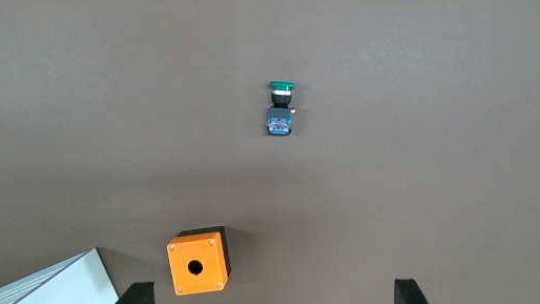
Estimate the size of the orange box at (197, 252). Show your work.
True size ~ 9.5 cm
Edges: (194, 229), (204, 291)
Apparent size = sqrt((204 - 194)**2 + (291 - 229)**2) = 63 px
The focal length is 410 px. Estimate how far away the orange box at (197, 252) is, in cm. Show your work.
Depth = focal length * true size / apparent size = 410 * 9.5 / 63 = 61.8 cm
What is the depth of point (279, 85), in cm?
59.8
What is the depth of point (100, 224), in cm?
65.5
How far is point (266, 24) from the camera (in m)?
0.612
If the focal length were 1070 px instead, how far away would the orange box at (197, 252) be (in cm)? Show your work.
Depth = focal length * true size / apparent size = 1070 * 9.5 / 63 = 161.3 cm
